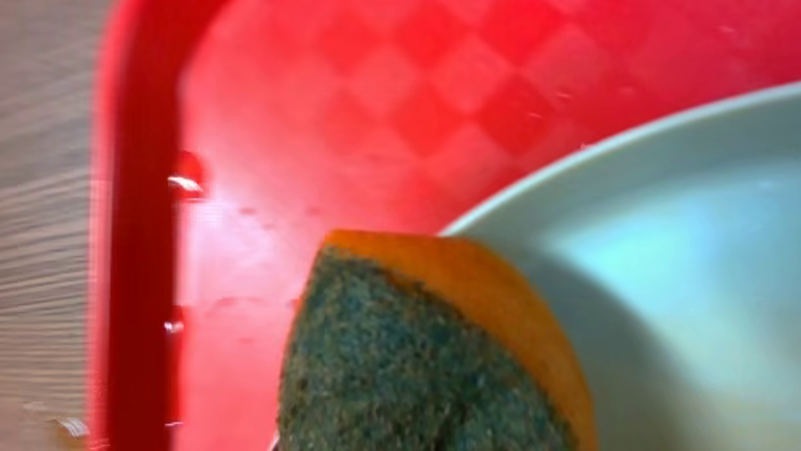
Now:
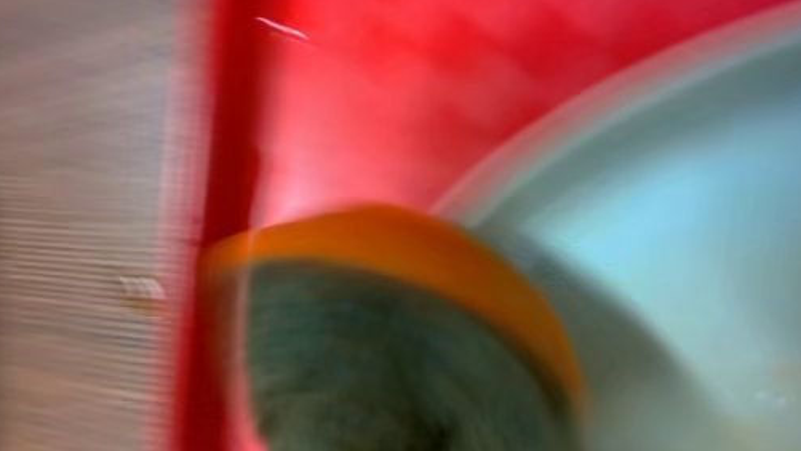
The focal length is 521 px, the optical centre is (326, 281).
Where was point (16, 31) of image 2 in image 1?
out of view
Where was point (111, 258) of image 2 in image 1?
[41, 403]
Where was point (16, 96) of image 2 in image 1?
out of view
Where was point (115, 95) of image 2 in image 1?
[36, 244]
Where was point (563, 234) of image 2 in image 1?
moved
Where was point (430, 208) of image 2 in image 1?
hidden
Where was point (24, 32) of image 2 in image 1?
out of view
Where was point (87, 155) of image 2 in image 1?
[13, 303]
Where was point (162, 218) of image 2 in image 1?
[85, 364]
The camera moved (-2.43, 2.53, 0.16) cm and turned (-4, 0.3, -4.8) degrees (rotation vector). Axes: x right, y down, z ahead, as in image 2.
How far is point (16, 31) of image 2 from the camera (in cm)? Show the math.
Match in image 1: out of view, so can't triangulate
Estimated depth ~ 16.4 cm
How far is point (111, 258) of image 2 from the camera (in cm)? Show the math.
Match in image 1: (41, 403)
Lens distortion: small
Corrected for the turn = (41, 403) rotated by (4, -0.3, 4.8) degrees = (33, 342)
Parallax in y = 342 - 258 = 84 px
Pixels from centre = 342 - 281 = 61 px
Depth = (focal length * move down - pixels from centre * move ahead) / parallax = (521 * 2.53 - 61 * 0.16) / 84 = (1318.13 - 9.76) / 84 = 1308.37 / 84 = 15.6 cm
